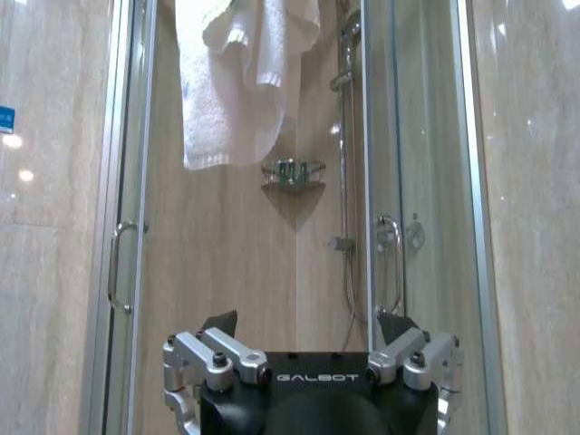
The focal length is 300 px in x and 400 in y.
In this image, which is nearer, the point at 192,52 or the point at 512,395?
the point at 192,52

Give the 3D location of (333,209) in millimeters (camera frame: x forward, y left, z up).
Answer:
(1377, -181, 40)

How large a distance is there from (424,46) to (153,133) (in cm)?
104.9

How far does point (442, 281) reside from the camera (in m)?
0.951

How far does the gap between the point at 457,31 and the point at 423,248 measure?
53.1cm

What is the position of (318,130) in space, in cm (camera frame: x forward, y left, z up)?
(149.6, -12.3, 34.1)

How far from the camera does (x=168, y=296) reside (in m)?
1.168

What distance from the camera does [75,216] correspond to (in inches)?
39.85

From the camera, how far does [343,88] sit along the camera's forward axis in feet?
4.263

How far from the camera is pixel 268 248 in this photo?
4.832 ft

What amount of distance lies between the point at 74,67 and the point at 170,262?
24.53 inches

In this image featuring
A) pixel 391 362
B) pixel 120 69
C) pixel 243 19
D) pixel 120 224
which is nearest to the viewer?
pixel 391 362

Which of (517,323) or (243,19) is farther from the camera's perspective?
(517,323)

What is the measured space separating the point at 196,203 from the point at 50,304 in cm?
55.5

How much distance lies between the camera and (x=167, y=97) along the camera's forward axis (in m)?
1.241

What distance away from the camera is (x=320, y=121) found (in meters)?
1.495

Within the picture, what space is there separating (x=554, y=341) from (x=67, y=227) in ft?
4.733

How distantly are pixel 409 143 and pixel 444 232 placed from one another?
0.274m

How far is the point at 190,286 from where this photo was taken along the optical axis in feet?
4.026

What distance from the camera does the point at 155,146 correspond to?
46.11 inches

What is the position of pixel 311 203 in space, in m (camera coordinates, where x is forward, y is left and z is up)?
(1.500, -0.087, 0.068)

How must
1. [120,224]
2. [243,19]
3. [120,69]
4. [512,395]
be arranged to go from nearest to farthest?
1. [243,19]
2. [120,224]
3. [512,395]
4. [120,69]

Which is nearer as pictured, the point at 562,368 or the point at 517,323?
the point at 562,368
